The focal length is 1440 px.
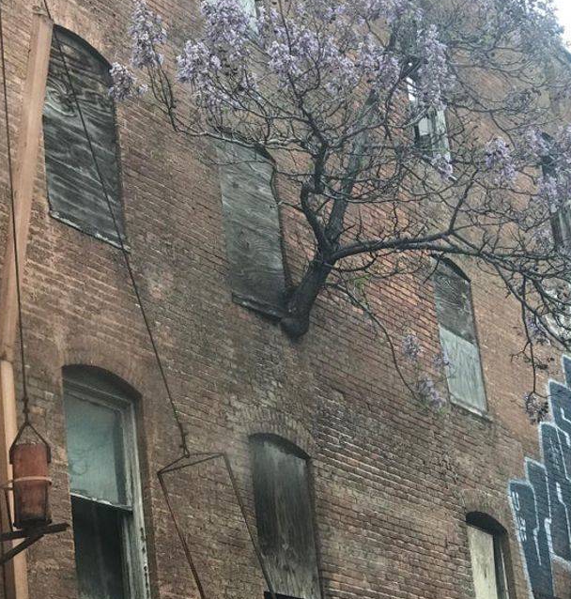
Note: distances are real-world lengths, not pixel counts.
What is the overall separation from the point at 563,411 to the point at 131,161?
28.2ft

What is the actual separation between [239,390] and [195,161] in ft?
7.73

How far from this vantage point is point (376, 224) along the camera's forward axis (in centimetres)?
1662

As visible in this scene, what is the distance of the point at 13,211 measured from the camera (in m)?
10.9

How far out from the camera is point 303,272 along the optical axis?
1494 cm

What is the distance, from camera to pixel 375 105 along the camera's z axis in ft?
45.3

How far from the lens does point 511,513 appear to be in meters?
17.2

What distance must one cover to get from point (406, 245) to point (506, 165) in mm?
1248

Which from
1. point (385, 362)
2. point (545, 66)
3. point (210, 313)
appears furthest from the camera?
point (545, 66)

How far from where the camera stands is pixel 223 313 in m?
13.5

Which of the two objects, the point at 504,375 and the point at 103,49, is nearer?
the point at 103,49

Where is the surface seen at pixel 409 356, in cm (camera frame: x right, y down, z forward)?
(139, 64, 1607)

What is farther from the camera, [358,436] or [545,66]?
[545,66]

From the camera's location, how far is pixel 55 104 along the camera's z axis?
41.8 feet

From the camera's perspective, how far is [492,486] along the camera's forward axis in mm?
16928

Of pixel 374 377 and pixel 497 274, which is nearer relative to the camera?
pixel 374 377

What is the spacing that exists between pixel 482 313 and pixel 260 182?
183 inches

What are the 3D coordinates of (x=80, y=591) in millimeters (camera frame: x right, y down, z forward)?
(-1577, 2241, 11097)

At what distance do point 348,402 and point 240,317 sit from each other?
182 cm

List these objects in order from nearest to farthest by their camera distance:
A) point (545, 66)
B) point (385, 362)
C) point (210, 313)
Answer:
point (210, 313) < point (385, 362) < point (545, 66)

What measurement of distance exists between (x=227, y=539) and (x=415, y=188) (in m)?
6.52

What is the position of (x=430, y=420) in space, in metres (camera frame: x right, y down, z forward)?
(1.64, 1.36, 16.19)

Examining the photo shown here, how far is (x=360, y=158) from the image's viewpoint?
1417 centimetres
